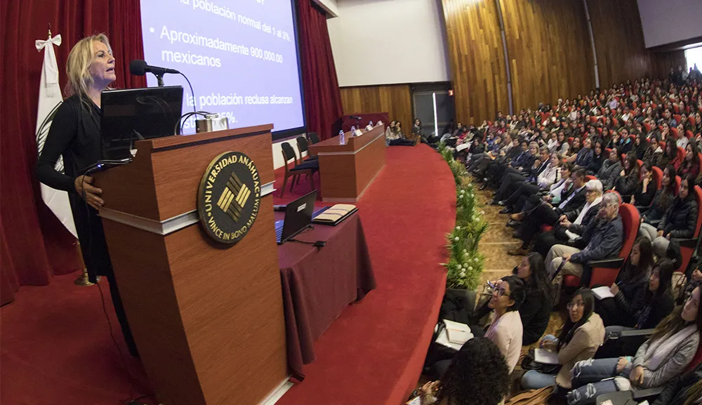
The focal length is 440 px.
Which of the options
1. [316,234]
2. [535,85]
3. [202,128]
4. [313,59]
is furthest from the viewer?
[535,85]

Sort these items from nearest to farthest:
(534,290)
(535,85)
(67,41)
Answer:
(534,290)
(67,41)
(535,85)

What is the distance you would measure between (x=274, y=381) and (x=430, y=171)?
595cm

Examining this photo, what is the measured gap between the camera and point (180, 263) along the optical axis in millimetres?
1297

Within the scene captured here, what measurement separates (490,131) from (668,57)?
281 inches

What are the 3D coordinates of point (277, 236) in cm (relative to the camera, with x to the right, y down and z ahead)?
(-35, 16, 210)

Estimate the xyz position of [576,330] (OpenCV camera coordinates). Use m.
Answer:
(1.18, 0.67, 2.31)

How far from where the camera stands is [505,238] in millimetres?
4898

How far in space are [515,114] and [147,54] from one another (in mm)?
10386

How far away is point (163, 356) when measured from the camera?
4.80 ft

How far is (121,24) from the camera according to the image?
423 centimetres

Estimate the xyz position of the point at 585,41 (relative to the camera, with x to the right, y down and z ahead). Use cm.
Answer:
(679, -467, 1279)

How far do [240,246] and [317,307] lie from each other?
2.23 ft

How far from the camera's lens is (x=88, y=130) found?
1674mm

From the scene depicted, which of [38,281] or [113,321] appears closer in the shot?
[113,321]

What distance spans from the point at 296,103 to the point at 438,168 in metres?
3.24

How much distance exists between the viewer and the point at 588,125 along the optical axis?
26.3 feet

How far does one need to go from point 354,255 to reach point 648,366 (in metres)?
1.49

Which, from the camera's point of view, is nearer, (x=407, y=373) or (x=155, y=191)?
(x=155, y=191)

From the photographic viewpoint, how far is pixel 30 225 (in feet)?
9.94

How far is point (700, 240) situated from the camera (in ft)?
10.1

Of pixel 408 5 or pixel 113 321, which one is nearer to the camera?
pixel 113 321

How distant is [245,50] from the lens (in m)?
6.49
